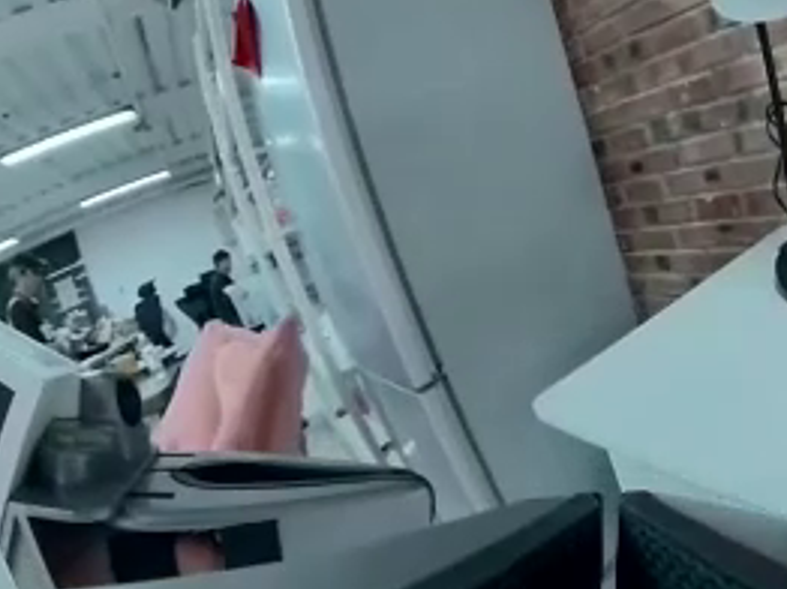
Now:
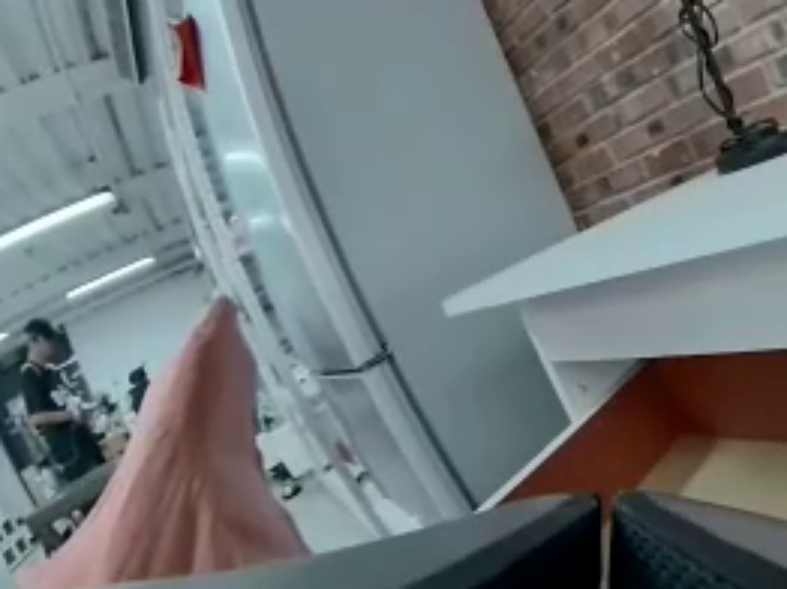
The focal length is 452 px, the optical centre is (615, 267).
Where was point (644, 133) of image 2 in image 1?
[700, 178]
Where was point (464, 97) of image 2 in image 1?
[528, 117]
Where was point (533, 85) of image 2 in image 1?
[594, 100]
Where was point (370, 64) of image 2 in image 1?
[441, 80]
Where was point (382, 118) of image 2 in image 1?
[450, 140]
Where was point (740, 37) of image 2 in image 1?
out of view
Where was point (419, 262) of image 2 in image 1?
[474, 288]
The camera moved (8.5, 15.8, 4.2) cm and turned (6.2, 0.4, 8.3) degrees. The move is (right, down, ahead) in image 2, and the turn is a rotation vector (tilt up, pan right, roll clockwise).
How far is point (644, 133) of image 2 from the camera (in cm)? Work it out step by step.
Match in image 1: (700, 178)
Lens distortion: small
Corrected for the turn = (700, 178) rotated by (-6.2, -0.4, -8.3) degrees = (685, 217)
Parallax in y = 217 - 133 = 84 px
Pixels from centre = 217 - 267 = -50 px
Depth = (focal length * move down - pixels from centre * move ahead) / parallax = (452 * 15.8 - (-50) * 4.2) / 84 = (7141.6 - (-210)) / 84 = 7351.6 / 84 = 87.5 cm
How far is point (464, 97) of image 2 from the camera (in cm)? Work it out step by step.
Match in image 1: (528, 117)
Lens distortion: too large to triangulate
Depth by eye: about 82.1 cm
